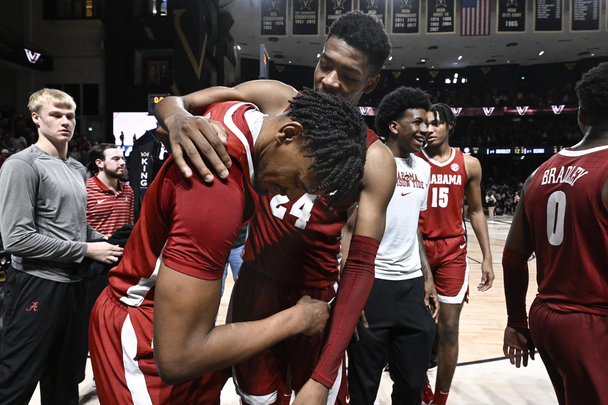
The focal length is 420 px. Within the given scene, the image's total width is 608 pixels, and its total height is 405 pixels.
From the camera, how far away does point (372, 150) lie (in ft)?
4.75

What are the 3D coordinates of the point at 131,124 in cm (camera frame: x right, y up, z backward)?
(-633, 289, -1531)

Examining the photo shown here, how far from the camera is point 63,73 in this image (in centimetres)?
1605

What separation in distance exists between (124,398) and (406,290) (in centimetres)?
159

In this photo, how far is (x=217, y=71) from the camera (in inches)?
661

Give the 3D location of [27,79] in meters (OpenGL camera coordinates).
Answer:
(-10.63, 4.74, -16.05)

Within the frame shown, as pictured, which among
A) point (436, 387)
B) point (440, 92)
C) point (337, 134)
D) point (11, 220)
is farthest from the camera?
point (440, 92)

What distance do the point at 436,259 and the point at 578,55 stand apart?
2357 cm

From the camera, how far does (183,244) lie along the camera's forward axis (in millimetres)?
869

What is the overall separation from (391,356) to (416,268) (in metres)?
0.51

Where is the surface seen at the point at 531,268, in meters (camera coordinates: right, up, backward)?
(4.33, -1.26, -7.93)

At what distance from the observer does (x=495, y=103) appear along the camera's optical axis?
73.6ft

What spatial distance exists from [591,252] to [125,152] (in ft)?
52.8

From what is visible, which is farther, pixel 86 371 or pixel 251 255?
pixel 86 371

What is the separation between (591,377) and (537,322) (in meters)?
0.28

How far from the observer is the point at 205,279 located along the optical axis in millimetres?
868

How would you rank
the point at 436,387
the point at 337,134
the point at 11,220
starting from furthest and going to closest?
the point at 436,387 > the point at 11,220 > the point at 337,134

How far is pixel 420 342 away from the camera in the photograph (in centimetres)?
225

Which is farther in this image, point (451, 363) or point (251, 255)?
point (451, 363)

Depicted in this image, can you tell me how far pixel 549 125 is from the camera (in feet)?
74.8

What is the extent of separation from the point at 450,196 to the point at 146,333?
2661 millimetres

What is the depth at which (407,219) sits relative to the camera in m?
2.41

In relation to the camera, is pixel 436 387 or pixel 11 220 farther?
pixel 436 387
